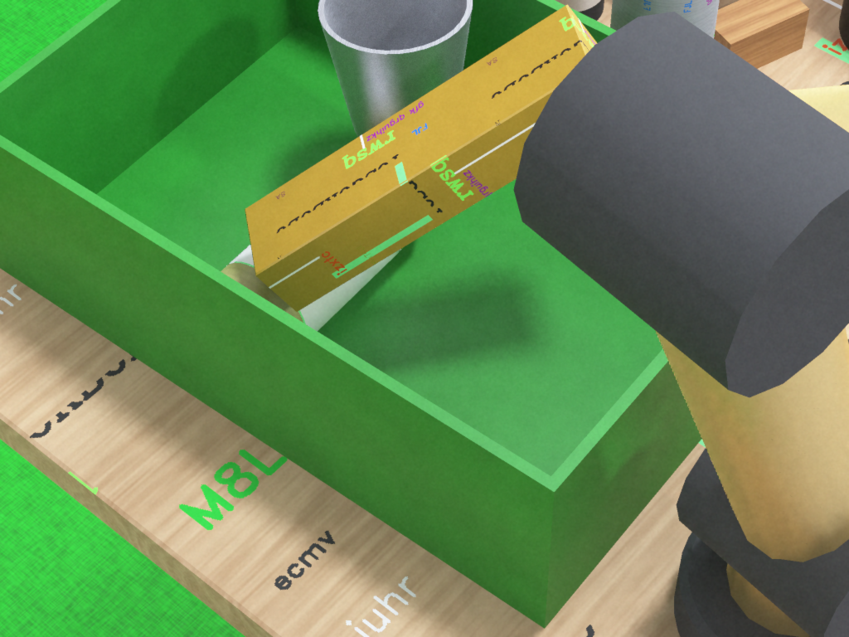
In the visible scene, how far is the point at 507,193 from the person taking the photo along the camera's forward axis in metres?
1.055

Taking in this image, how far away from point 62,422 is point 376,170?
0.736 ft

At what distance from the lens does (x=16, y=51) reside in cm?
219.0

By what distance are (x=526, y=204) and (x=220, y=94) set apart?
0.591m

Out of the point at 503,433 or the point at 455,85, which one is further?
the point at 503,433

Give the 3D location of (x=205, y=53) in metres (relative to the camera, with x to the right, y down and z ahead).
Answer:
(-0.131, -0.158, 1.081)

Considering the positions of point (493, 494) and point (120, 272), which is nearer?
point (493, 494)

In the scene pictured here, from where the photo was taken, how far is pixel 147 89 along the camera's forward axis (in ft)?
3.450

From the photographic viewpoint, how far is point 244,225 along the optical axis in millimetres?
1043

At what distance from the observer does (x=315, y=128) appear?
109.1cm

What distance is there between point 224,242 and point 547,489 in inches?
12.64

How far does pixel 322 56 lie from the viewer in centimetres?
113.0

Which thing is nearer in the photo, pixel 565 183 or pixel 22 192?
pixel 565 183

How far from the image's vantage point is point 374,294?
39.74 inches

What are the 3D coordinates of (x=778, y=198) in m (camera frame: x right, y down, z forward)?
(0.097, -0.033, 0.496)

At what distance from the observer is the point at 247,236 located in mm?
1038

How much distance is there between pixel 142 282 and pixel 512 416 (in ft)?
0.674
